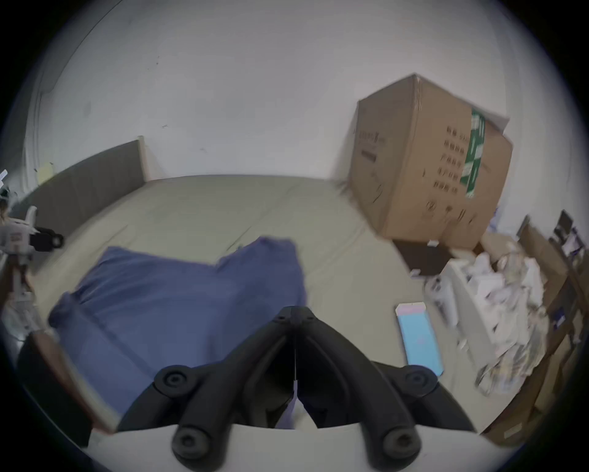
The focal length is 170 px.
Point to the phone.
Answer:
[418,338]

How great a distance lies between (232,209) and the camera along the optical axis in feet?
2.062

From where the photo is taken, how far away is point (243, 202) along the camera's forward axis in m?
0.690

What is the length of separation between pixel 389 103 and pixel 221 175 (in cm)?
102.5

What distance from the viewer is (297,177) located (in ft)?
3.375

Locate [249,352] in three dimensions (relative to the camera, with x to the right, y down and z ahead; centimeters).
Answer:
(-1.9, 4.9, 6.2)

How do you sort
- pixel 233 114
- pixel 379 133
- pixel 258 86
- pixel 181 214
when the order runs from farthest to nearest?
pixel 233 114
pixel 258 86
pixel 181 214
pixel 379 133

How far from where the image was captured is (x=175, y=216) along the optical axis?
22.71 inches

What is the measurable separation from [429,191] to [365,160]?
1.221ft

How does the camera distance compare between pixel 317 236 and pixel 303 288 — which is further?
pixel 317 236

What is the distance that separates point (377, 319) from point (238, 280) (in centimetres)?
28.3

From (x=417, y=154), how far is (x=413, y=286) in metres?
0.343

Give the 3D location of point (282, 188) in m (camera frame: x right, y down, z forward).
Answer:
(-0.060, -0.242, 0.857)

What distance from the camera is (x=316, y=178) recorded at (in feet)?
3.362

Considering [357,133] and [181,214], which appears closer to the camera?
[181,214]

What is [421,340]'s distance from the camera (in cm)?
22.7

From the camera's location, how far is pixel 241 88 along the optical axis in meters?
0.747

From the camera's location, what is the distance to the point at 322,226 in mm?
554
